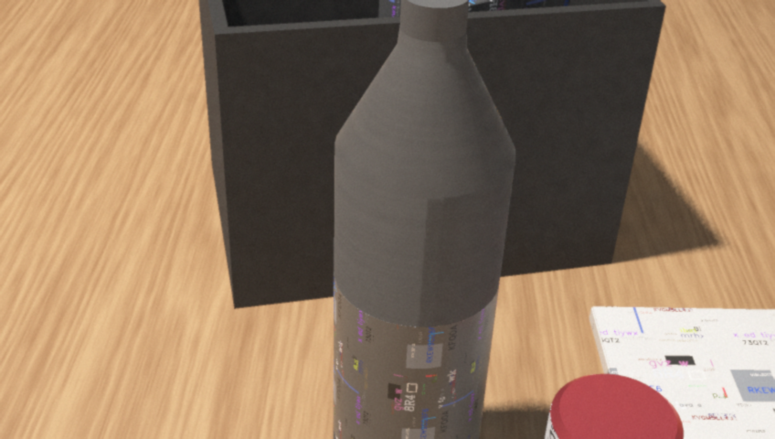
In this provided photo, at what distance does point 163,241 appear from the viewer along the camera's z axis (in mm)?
795

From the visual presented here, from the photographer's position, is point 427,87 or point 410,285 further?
point 410,285

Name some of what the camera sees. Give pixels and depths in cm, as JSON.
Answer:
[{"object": "bottle", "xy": [419, 237], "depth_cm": 46.0}]

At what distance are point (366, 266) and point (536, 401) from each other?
0.238 m

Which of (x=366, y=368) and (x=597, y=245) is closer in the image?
(x=366, y=368)

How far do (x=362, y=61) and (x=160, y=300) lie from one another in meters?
0.243

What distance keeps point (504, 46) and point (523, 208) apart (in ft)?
0.450

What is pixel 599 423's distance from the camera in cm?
48.8

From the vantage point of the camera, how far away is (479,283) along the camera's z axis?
1.606 ft

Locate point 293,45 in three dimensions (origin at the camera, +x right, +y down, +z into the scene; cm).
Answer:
(-5.9, -10.9, 62.0)

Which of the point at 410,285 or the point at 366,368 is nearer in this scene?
the point at 410,285

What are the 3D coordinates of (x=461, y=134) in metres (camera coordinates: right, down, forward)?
(0.034, -0.038, 0.446)

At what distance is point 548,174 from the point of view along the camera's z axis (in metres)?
0.725

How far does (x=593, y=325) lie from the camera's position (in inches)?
28.50

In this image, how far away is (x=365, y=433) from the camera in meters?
0.548

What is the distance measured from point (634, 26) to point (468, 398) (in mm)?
289

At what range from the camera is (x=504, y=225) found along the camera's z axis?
48.8 centimetres

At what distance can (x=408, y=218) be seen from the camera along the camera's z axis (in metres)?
0.454
